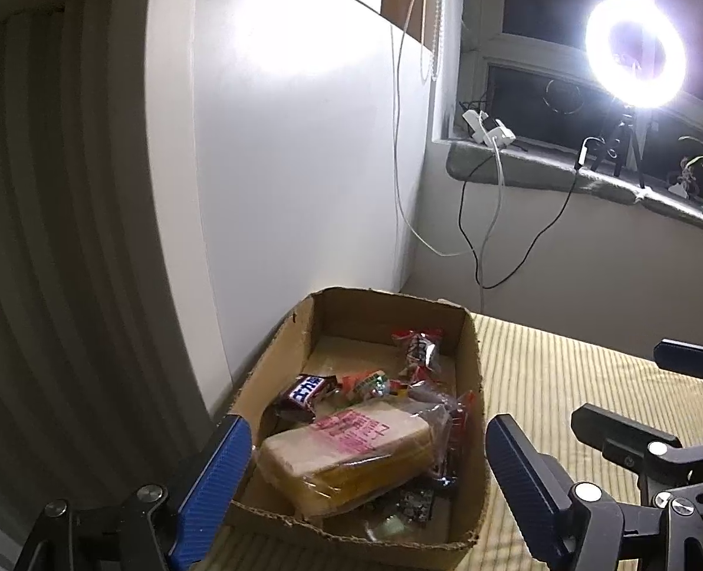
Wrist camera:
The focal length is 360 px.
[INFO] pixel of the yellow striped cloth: <582, 379>
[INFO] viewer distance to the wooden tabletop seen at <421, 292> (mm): Not in the image
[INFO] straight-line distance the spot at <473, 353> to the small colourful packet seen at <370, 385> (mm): 96
